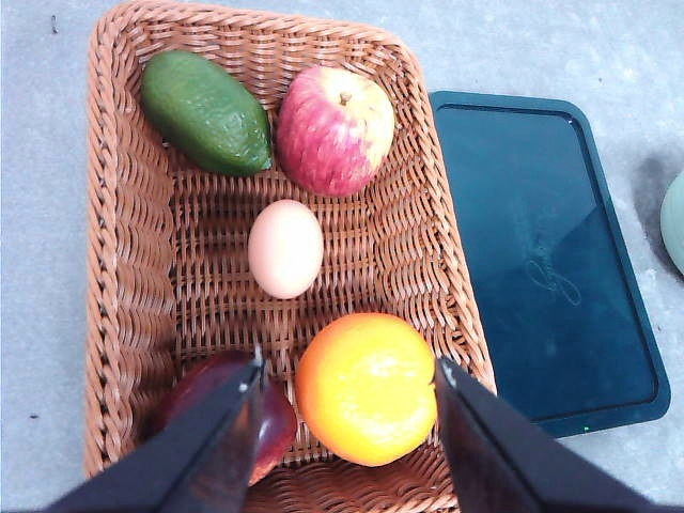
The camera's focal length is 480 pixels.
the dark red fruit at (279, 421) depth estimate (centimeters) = 22.6
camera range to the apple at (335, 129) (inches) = 10.6
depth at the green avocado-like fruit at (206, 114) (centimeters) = 26.9
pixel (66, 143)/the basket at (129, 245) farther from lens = pixel (66, 143)
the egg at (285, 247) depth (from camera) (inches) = 10.6
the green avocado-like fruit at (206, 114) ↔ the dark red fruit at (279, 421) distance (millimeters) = 167
